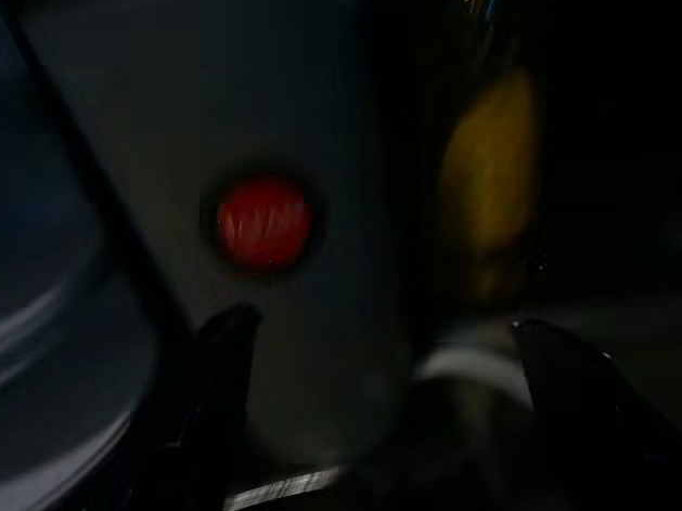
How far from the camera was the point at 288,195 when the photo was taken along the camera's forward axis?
0.477 feet

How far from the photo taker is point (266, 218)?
146 millimetres

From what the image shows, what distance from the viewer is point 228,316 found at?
98mm

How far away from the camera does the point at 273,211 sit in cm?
14.6

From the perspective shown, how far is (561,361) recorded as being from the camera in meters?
0.09

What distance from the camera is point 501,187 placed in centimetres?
31.7

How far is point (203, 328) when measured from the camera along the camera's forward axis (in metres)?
0.10
